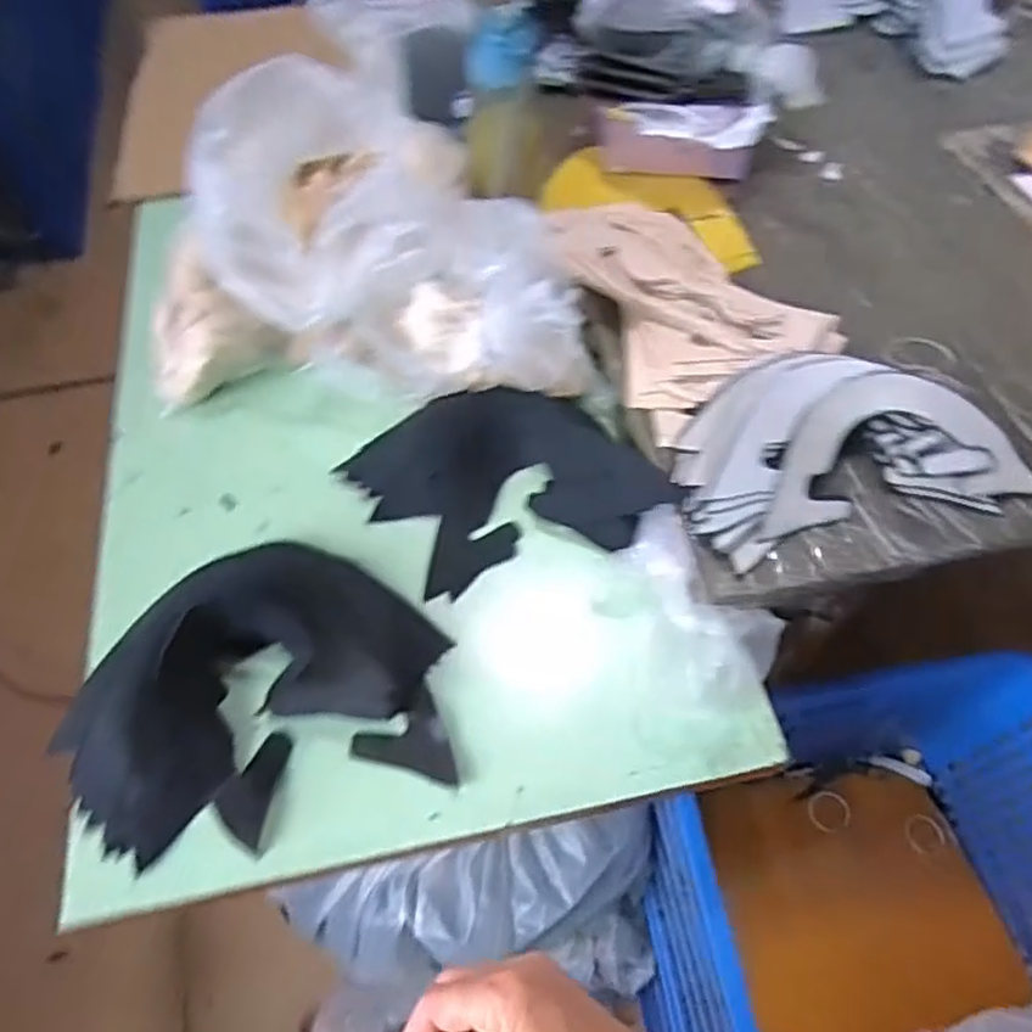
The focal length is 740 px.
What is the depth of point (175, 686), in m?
0.536
